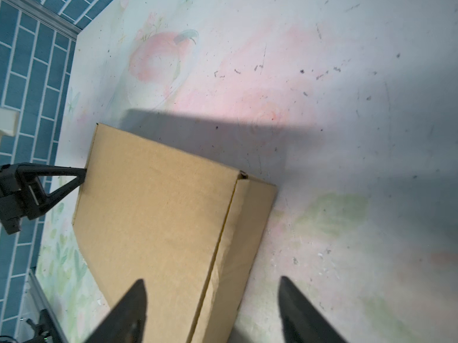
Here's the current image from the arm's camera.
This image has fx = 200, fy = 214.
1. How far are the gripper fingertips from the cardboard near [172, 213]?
About 8.7 centimeters.
